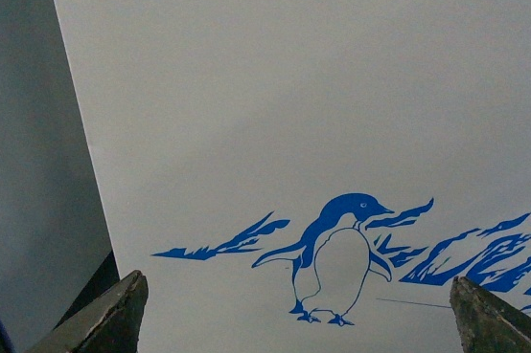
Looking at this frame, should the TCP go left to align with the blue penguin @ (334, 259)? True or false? false
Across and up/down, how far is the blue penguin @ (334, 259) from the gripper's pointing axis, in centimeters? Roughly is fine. 4 centimeters to the right / 11 centimeters down
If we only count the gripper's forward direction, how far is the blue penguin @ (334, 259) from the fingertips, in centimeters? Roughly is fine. 15 centimeters
